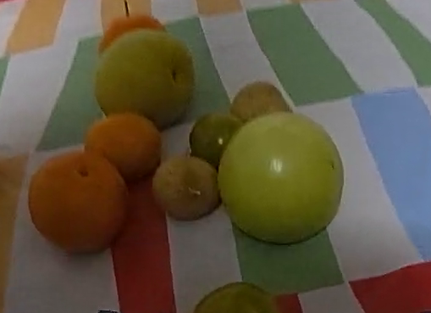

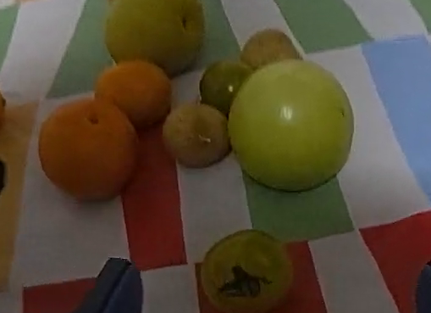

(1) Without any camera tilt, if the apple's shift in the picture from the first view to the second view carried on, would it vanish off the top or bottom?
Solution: Top
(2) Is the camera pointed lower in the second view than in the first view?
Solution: Yes
